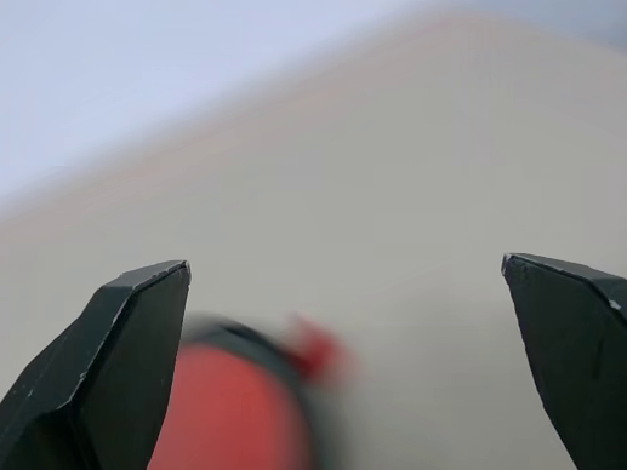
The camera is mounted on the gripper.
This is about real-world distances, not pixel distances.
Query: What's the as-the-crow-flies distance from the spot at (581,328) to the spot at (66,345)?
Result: Just about 3.1in.
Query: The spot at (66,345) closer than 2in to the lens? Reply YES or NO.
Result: NO
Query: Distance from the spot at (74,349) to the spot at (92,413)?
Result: That's roughly 0.4in.
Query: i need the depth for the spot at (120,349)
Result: About 2.7in from the camera.
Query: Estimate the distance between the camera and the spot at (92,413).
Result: That's 2.4in.
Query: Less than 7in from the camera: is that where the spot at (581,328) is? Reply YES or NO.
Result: YES
